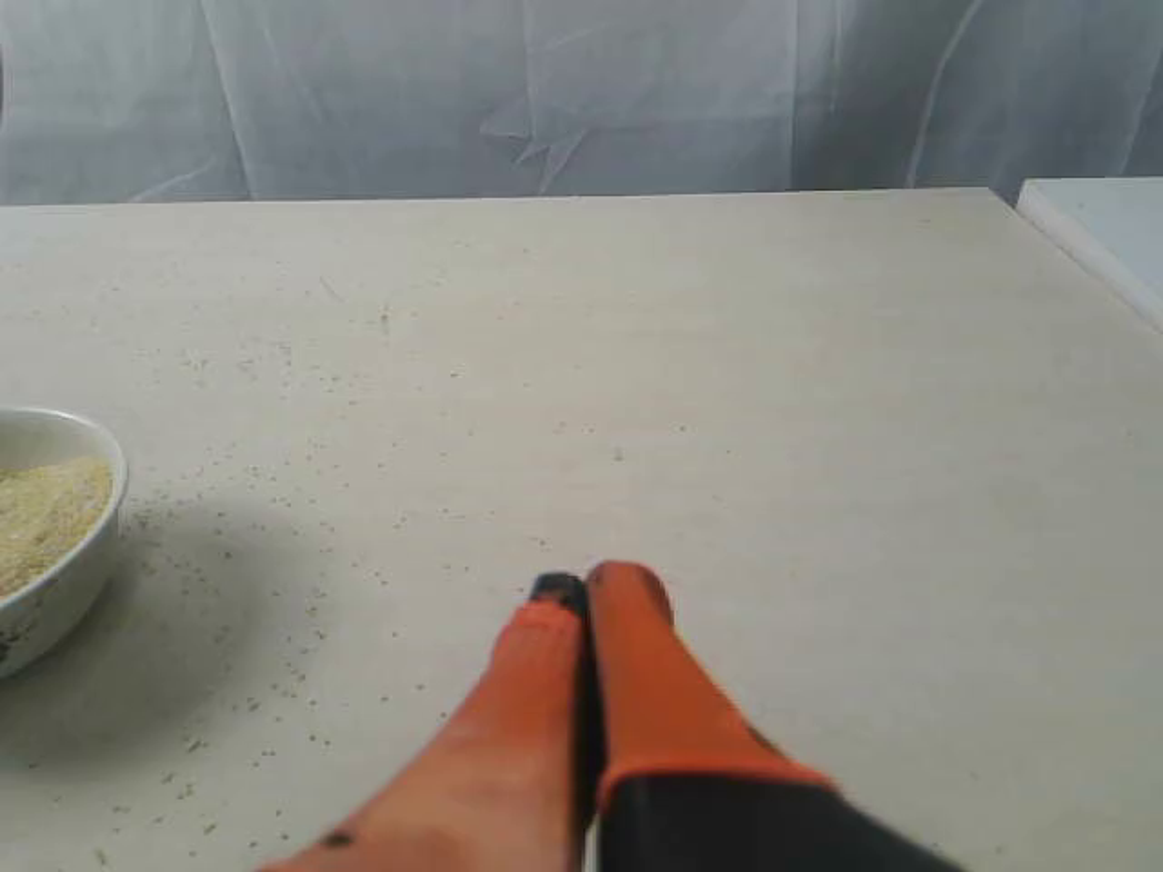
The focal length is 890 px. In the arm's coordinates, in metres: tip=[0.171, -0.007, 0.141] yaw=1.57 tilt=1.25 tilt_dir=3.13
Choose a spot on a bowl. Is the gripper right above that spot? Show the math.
Bowl: pixel (46, 545)
Going straight down, the gripper lands: below the picture
Error right in the picture: about -0.182 m
Error up in the picture: about 0.145 m
Picture right, in the arm's axes = (cos(yaw), sin(yaw)) = (cos(1.57), sin(1.57)) = (0.001, 1.000)
Picture up, in the arm's axes = (-sin(yaw), cos(yaw)) = (-1.000, 0.001)
Move = error right * picture right + error up * picture up = -0.182 * (0.001, 1.000) + 0.145 * (-1.000, 0.001) = (-0.145, -0.182) m
New position = tip + move = (0.171, -0.007) + (-0.145, -0.182) = (0.026, -0.189) m
Distance to move = sqrt((-0.145)^2 + (-0.182)^2) = 0.233 m
Lined up (within 0.02 m)? 0.233 >= 0.02, so no
